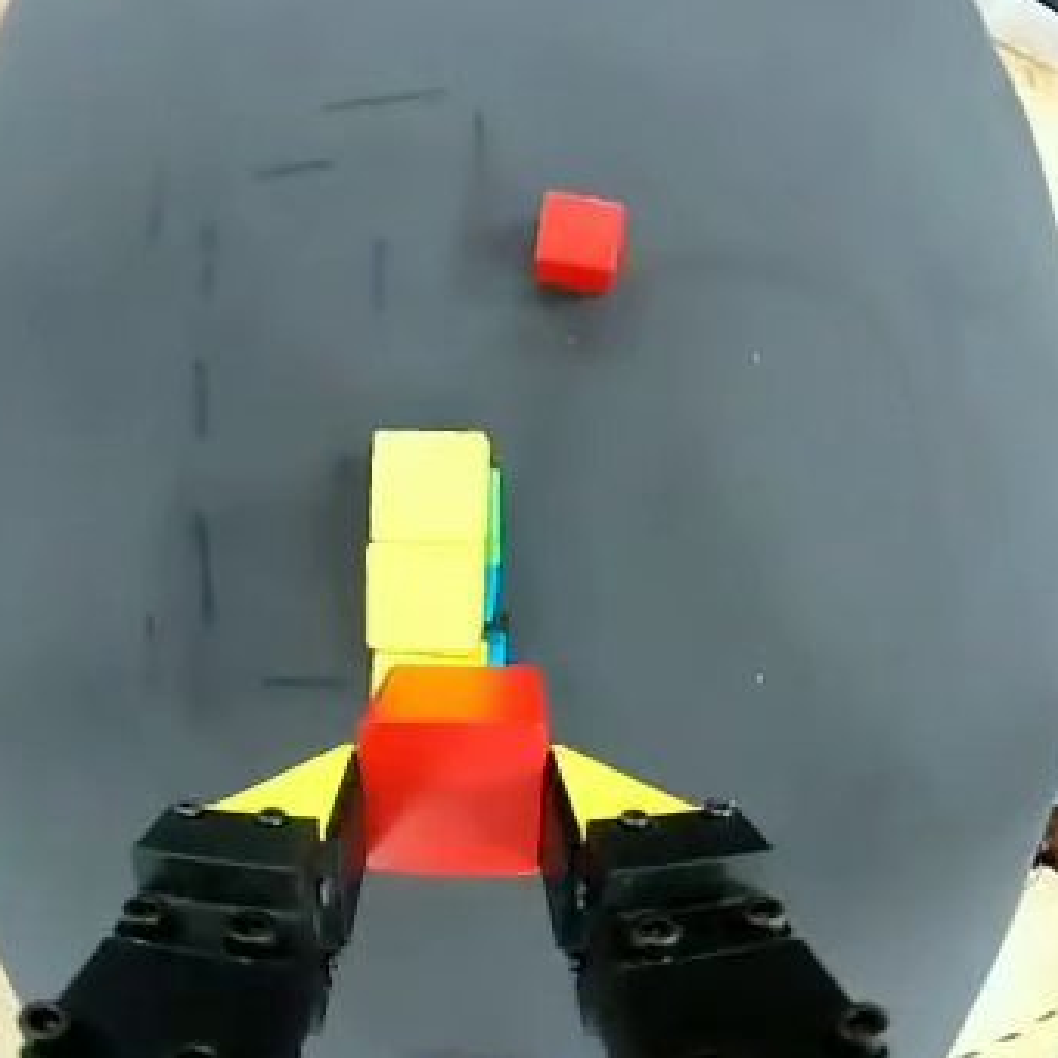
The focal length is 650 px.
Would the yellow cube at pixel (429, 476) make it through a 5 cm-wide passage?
yes
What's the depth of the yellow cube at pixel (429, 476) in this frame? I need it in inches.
6.9
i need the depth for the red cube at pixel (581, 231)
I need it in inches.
9.0
